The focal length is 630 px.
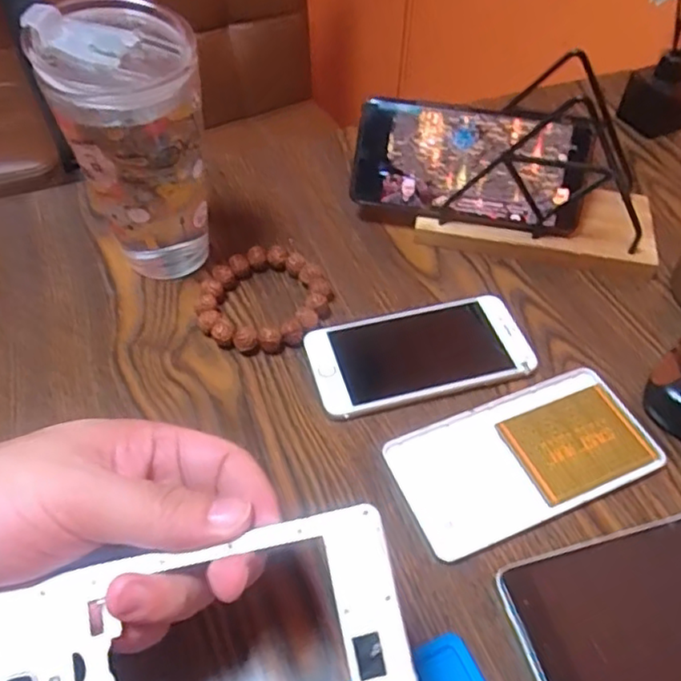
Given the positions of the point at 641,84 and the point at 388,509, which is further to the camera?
the point at 641,84

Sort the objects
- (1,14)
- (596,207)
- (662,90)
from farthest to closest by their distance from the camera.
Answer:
(1,14), (662,90), (596,207)

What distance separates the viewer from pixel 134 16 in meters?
0.357

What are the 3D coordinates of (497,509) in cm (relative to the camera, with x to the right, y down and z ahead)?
(8.2, 8.8, 33.0)

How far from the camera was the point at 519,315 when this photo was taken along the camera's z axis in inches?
16.43

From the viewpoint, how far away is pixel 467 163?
1.475ft

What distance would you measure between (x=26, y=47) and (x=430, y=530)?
32.4 cm

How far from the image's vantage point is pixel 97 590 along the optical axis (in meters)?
0.218

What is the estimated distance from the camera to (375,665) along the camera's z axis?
0.210 m

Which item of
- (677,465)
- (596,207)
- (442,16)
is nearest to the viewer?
(677,465)

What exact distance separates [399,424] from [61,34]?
0.929ft

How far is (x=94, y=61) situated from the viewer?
334mm

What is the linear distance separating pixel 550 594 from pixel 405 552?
70 mm

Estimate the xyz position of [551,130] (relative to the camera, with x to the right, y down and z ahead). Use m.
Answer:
(0.146, -0.145, 0.436)

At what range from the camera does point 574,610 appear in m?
0.294

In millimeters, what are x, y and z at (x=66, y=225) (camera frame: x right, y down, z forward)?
(-207, -87, 476)

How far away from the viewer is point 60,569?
0.217m

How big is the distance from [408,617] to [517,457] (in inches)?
4.22

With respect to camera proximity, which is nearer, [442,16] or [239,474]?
[239,474]

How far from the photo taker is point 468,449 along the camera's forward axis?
1.154 ft

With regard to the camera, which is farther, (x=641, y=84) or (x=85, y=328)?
(x=641, y=84)

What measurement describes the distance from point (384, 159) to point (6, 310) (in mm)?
280
